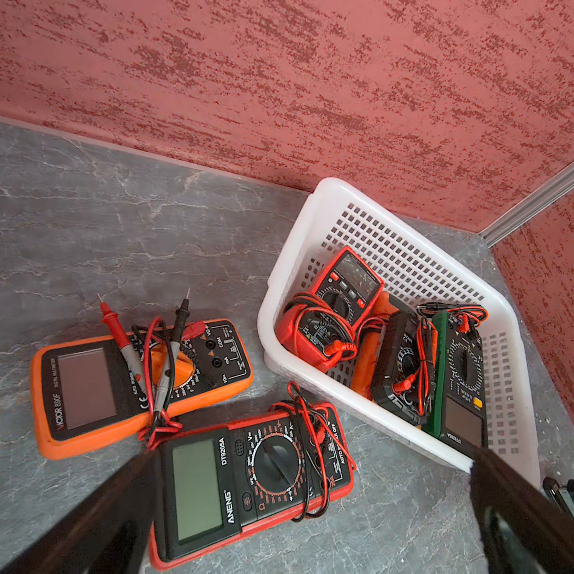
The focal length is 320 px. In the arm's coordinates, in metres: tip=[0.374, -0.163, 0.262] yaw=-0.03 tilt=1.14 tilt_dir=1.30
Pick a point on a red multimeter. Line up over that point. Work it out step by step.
Red multimeter: pixel (254, 478)
Spot straight below the gripper: (183, 503)
Offset right in the image: about 0.056 m
Offset up in the image: about 0.019 m
Image right, in the arm's axes = (cos(yaw), sin(yaw)) = (cos(-0.03), sin(-0.03)) = (1.000, -0.030)
Image up, in the arm's axes = (-sin(yaw), cos(yaw)) = (0.030, 1.000)
Move = offset right * image right + offset up * image up = 0.056 * (1.000, -0.030) + 0.019 * (0.030, 1.000) = (0.057, 0.017) m
Target = tip + move = (0.374, -0.163) + (0.057, 0.017) = (0.431, -0.146) m
Distance to move = sqrt(0.057^2 + 0.017^2) = 0.059 m
Lined up before the move (within 0.02 m)? 0.059 >= 0.02, so no
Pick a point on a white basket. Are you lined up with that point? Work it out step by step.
White basket: pixel (270, 308)
Spot straight below the gripper: (183, 503)
Offset right in the image: about 0.032 m
Offset up in the image: about 0.135 m
Image right, in the arm's axes = (cos(yaw), sin(yaw)) = (cos(-0.03), sin(-0.03)) = (1.000, -0.030)
Image up, in the arm's axes = (-sin(yaw), cos(yaw)) = (0.030, 1.000)
Move = offset right * image right + offset up * image up = 0.032 * (1.000, -0.030) + 0.135 * (0.030, 1.000) = (0.036, 0.134) m
Target = tip + move = (0.374, -0.163) + (0.036, 0.134) = (0.410, -0.029) m
Distance to move = sqrt(0.036^2 + 0.134^2) = 0.139 m
Lined up (within 0.02 m)? 0.139 >= 0.02, so no
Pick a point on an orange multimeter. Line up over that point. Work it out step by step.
Orange multimeter: pixel (131, 386)
Spot straight below the gripper: (183, 503)
Offset right in the image: about -0.060 m
Offset up in the image: about 0.074 m
Image right, in the arm's axes = (cos(yaw), sin(yaw)) = (cos(-0.03), sin(-0.03)) = (1.000, -0.030)
Image up, in the arm's axes = (-sin(yaw), cos(yaw)) = (0.030, 1.000)
Move = offset right * image right + offset up * image up = -0.060 * (1.000, -0.030) + 0.074 * (0.030, 1.000) = (-0.058, 0.076) m
Target = tip + move = (0.374, -0.163) + (-0.058, 0.076) = (0.316, -0.087) m
Distance to move = sqrt((-0.058)^2 + 0.076^2) = 0.096 m
Lined up before the move (within 0.02 m)? 0.096 >= 0.02, so no
